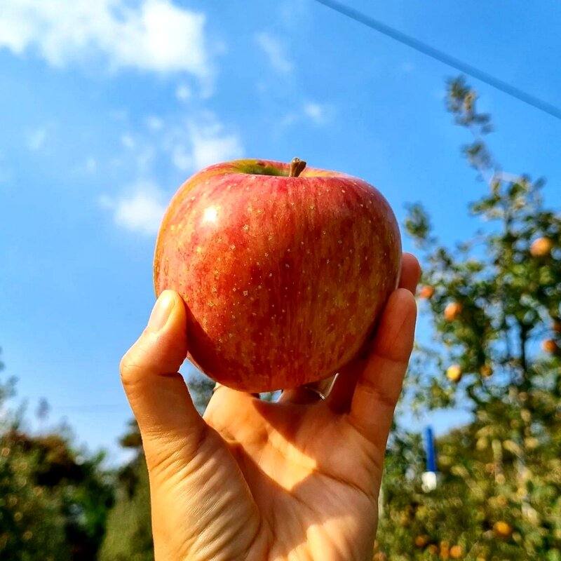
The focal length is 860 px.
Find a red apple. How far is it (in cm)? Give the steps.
Position in the image: (276, 270)
Endpoints: (154, 278), (400, 259)
Size in the image = √((400 − 154)² + (278 − 259)²) = 247 px
Real size ≈ 9.0 cm
Depth = focal length × real size / size in the image = 860 × 9.0 / 247 = 31.3 cm
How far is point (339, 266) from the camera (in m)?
0.310
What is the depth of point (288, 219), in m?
0.306
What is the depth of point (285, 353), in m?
0.314
